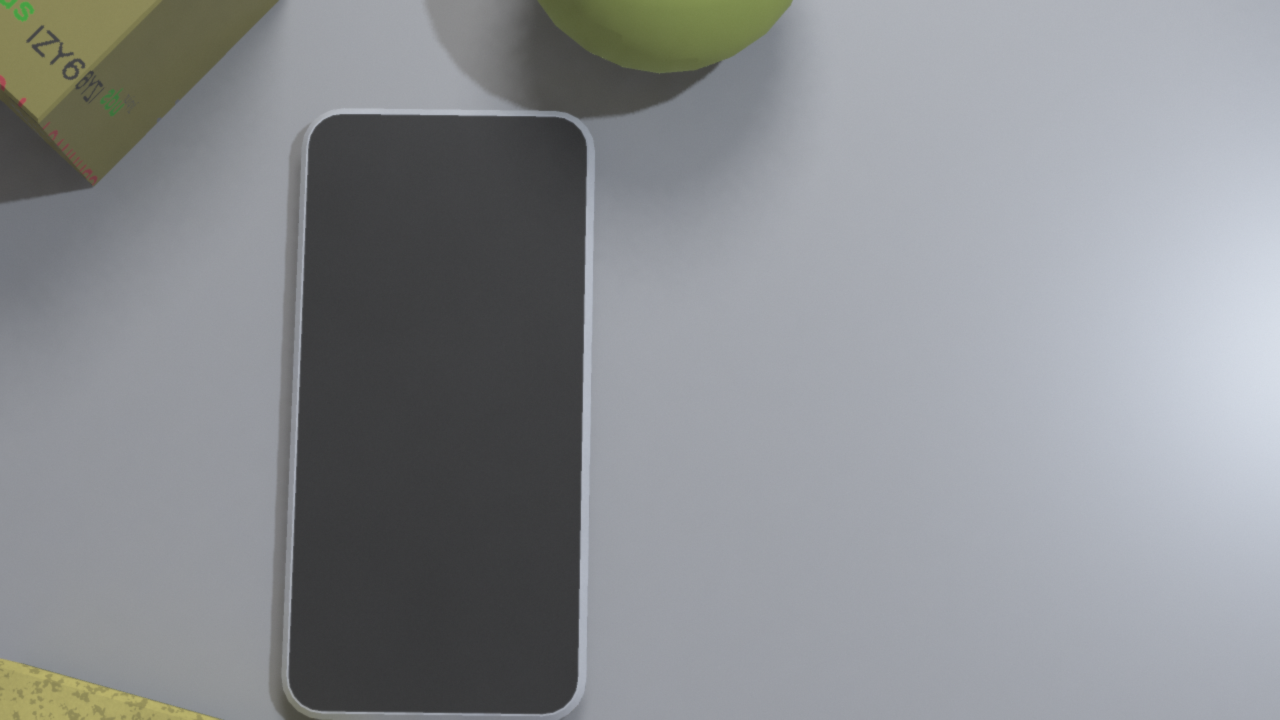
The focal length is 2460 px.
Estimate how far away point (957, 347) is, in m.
0.647
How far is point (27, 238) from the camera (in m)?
0.651
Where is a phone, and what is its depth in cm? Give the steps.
Location: (441, 417)
Edge pixels: (292, 412), (590, 417)
Size in the image = √((590 - 292)² + (417 - 412)²) = 298 px
Actual size ≈ 7.7 cm
Depth = focal length × actual size / size in the image = 2460 × 7.7 / 298 = 63.6 cm
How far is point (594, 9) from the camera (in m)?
0.608
